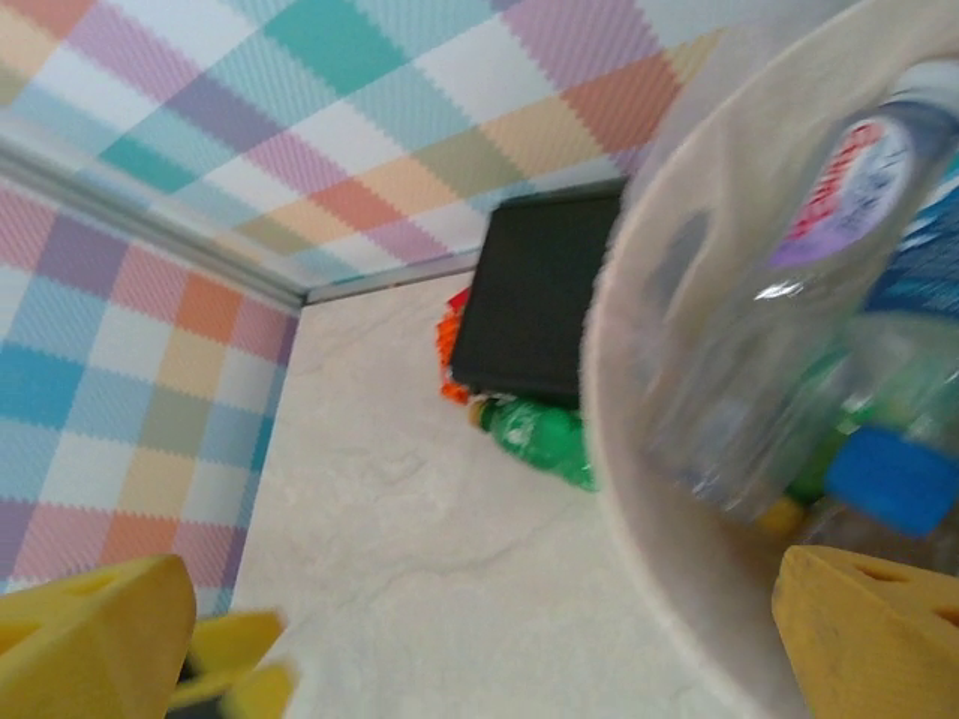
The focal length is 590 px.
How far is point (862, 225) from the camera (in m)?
0.200
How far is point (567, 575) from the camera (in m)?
0.521
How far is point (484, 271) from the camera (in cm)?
61.7
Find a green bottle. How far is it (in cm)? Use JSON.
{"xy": [537, 433], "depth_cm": 51.9}
